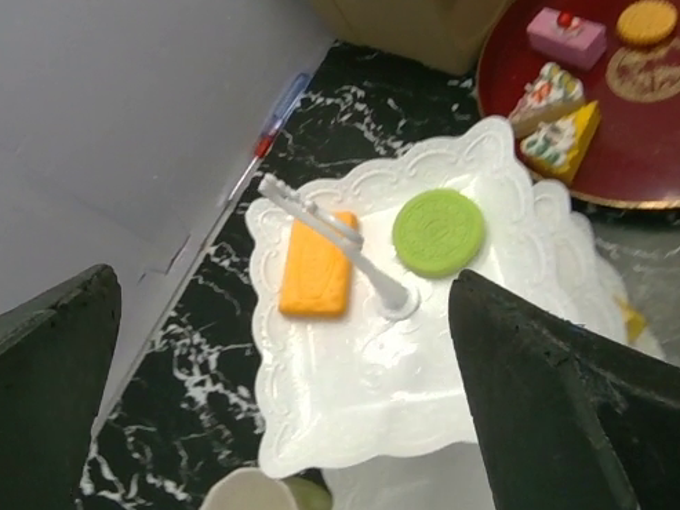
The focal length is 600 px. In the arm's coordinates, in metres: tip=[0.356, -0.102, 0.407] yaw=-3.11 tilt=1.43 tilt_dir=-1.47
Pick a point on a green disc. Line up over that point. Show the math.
Green disc: at (439, 232)
Going straight down, the gripper lands at: (426, 391)
Error right in the image ≈ 0.015 m
Error up in the image ≈ 0.072 m
Image right, in the arm's axes = (cos(yaw), sin(yaw)) = (cos(-3.11), sin(-3.11)) = (-1.000, -0.032)
Image up, in the arm's axes = (-sin(yaw), cos(yaw)) = (0.032, -1.000)
Move = error right × image right + error up × image up = 0.015 × (-1.000, -0.032) + 0.072 × (0.032, -1.000) = (-0.013, -0.072) m
New position = tip + move = (0.356, -0.102) + (-0.013, -0.072) = (0.343, -0.174) m
Length of the move = √((-0.013)² + (-0.072)²) = 0.073 m
Lined up before the move (within 0.02 m)? 0.073 ≥ 0.02, so no
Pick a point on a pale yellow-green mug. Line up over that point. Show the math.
Pale yellow-green mug: at (262, 507)
Going straight down, the gripper lands at: (426, 391)
Error right in the image ≈ -0.181 m
Error up in the image ≈ -0.029 m
Image right, in the arm's axes = (cos(yaw), sin(yaw)) = (cos(-3.11), sin(-3.11)) = (-1.000, -0.032)
Image up, in the arm's axes = (-sin(yaw), cos(yaw)) = (0.032, -1.000)
Move = error right × image right + error up × image up = -0.181 × (-1.000, -0.032) + (-0.029) × (0.032, -1.000) = (0.180, 0.035) m
New position = tip + move = (0.356, -0.102) + (0.180, 0.035) = (0.536, -0.067) m
Length of the move = √(0.180² + 0.035²) = 0.183 m
Lined up before the move (within 0.02 m)? 0.183 ≥ 0.02, so no
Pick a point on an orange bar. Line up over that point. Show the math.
Orange bar: at (319, 270)
Going straight down, the gripper lands at: (426, 391)
Error right in the image ≈ -0.047 m
Error up in the image ≈ 0.064 m
Image right, in the arm's axes = (cos(yaw), sin(yaw)) = (cos(-3.11), sin(-3.11)) = (-1.000, -0.032)
Image up, in the arm's axes = (-sin(yaw), cos(yaw)) = (0.032, -1.000)
Move = error right × image right + error up × image up = -0.047 × (-1.000, -0.032) + 0.064 × (0.032, -1.000) = (0.049, -0.062) m
New position = tip + move = (0.356, -0.102) + (0.049, -0.062) = (0.405, -0.164) m
Length of the move = √(0.049² + (-0.062)²) = 0.079 m
Lined up before the move (within 0.02 m)? 0.079 ≥ 0.02, so no
